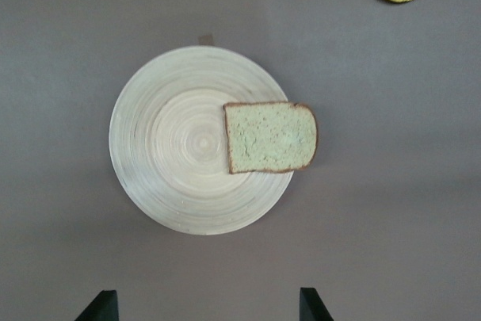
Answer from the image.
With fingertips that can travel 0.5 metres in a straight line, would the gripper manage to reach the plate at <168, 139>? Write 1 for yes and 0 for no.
1

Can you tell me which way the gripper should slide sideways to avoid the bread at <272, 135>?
Left

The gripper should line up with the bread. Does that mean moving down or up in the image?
Up

